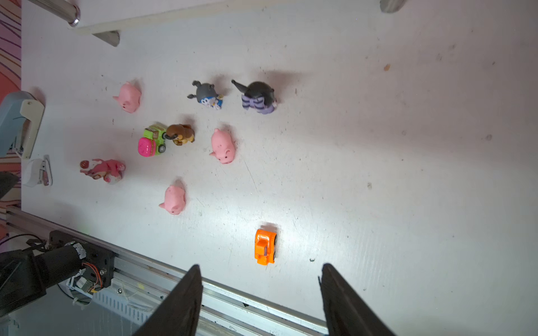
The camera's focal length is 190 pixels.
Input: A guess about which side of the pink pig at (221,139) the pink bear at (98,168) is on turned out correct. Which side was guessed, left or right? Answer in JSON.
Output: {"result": "left"}
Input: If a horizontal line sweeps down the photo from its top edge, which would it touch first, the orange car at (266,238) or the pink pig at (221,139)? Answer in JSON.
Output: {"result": "the pink pig"}
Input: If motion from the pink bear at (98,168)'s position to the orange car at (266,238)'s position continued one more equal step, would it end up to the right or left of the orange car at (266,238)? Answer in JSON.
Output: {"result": "right"}
